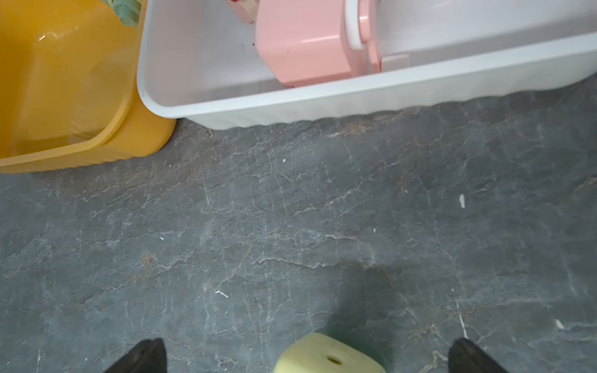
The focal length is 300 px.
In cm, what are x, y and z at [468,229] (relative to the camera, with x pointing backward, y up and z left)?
(-19.5, -2.7, -11.5)

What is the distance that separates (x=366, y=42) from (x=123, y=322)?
0.329 m

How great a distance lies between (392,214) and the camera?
0.217 metres

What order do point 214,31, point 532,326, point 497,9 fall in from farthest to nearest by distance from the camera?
point 214,31
point 497,9
point 532,326

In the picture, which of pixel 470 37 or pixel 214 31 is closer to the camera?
pixel 470 37

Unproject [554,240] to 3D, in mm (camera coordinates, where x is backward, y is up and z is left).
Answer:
(-175, -31, -156)

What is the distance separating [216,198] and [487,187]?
8.88 inches

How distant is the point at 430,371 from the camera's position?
0.188 m

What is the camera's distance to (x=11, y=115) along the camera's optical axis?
44.7 centimetres

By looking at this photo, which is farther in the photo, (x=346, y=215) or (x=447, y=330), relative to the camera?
(x=346, y=215)

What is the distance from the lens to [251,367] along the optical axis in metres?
0.238

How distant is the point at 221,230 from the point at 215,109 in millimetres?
111

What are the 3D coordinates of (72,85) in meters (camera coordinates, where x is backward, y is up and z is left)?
(-0.424, 0.134, 0.320)

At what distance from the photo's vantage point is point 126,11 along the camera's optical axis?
29.8cm

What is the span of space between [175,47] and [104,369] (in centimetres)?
30.4

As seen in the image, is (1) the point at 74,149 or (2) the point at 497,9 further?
(1) the point at 74,149

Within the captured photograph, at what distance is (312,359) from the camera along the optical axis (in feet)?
0.490

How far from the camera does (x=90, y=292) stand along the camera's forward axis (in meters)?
0.330

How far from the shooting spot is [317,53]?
189 mm

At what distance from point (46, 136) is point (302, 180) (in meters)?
0.402

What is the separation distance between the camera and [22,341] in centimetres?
36.0

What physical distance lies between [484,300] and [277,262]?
0.149 metres

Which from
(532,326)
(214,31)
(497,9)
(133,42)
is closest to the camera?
(532,326)
